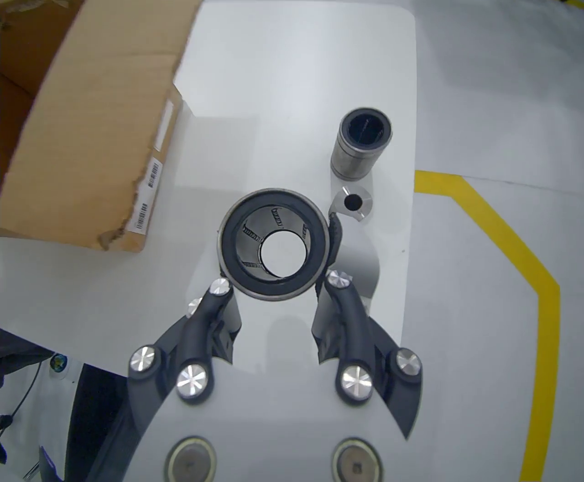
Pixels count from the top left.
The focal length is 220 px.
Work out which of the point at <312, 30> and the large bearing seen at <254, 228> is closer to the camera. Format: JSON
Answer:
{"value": "large bearing seen at <254, 228>"}
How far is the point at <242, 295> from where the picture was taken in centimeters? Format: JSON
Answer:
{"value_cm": 26.0}
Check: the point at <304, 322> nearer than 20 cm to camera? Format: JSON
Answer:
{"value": false}
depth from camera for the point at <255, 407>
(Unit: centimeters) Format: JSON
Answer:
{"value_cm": 5.4}
